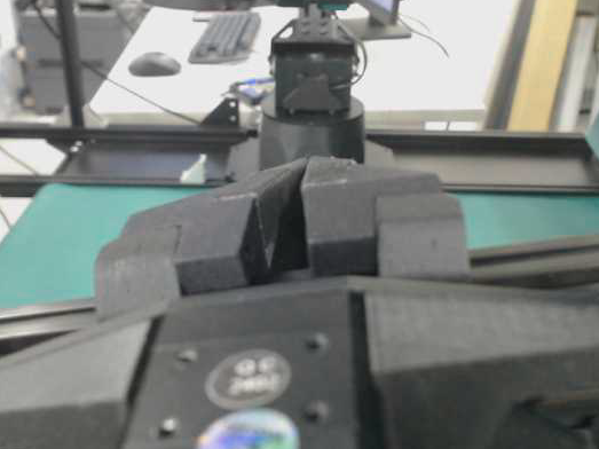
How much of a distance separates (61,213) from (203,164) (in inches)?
6.48

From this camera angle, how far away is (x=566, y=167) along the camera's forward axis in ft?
2.784

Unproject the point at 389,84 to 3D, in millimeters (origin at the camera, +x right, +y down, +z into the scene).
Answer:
(143, -221, 1174)

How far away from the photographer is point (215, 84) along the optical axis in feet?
3.445

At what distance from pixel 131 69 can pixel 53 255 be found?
47.4 centimetres

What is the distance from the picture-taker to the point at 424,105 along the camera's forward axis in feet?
3.656

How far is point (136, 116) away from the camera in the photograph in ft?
3.099

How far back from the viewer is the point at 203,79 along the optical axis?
1.061m

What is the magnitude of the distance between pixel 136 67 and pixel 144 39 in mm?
154

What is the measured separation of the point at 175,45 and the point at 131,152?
0.413 metres

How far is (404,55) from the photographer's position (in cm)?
130.9

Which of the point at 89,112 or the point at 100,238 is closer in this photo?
the point at 100,238

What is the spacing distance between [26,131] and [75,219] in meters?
0.204

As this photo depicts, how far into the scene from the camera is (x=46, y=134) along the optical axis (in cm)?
82.5

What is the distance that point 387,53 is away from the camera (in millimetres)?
1304

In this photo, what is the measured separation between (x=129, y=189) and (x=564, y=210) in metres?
0.441

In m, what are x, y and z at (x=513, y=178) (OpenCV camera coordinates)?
(0.235, -0.051, 0.814)

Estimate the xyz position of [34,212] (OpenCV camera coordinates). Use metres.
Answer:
(-0.240, -0.011, 0.677)

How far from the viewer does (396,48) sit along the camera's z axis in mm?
1336
